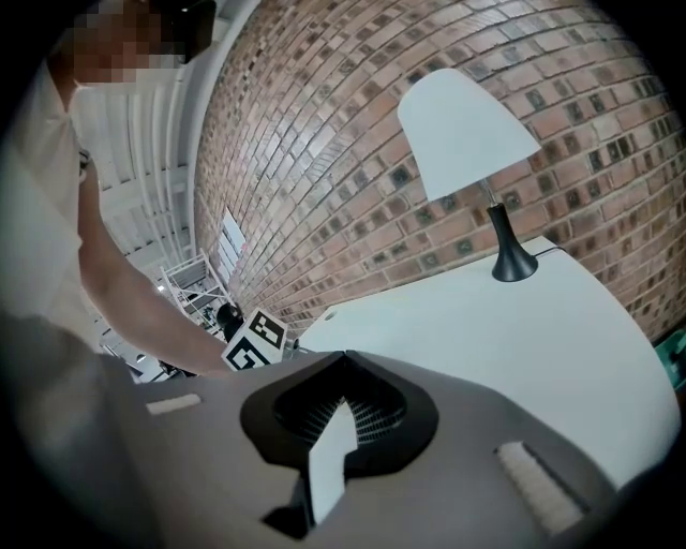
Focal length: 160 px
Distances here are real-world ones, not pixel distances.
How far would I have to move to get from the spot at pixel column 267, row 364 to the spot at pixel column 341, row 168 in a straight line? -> 51.8 centimetres
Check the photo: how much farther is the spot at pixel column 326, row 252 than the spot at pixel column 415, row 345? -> 38.1 centimetres
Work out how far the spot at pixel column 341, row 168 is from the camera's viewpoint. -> 44.9 centimetres
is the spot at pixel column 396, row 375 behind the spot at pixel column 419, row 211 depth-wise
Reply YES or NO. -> NO
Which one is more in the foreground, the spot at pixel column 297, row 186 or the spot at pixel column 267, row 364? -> The spot at pixel column 267, row 364
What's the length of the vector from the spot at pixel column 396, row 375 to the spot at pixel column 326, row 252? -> 59.2 centimetres
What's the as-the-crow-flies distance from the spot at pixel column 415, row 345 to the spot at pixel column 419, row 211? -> 32.8 centimetres
